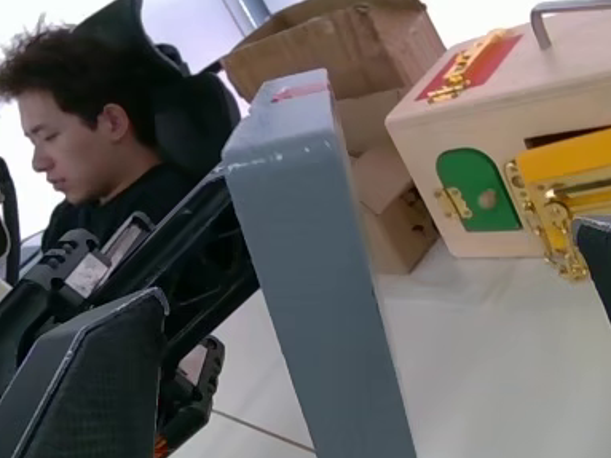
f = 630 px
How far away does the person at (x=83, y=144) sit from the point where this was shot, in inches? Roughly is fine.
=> 35 in
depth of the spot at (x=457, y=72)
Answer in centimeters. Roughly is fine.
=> 42 cm
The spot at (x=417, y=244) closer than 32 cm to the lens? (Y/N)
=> N
